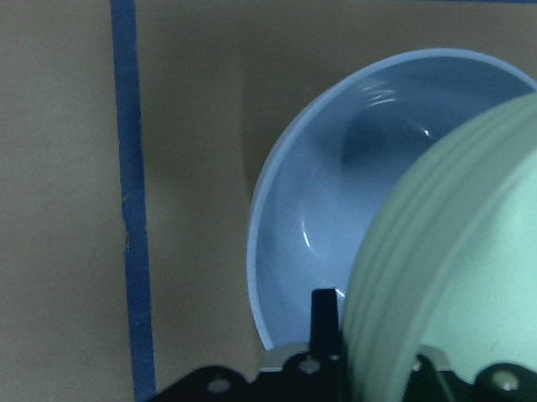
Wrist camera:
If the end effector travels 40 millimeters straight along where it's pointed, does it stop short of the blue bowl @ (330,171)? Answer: yep
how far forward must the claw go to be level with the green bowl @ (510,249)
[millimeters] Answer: 16 millimeters
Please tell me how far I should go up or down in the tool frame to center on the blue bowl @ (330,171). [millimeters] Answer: 31 millimeters up
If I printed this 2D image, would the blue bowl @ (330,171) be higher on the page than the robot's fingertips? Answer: yep
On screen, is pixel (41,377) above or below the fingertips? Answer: below
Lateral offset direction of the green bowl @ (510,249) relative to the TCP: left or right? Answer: right
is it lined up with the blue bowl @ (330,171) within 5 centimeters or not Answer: yep
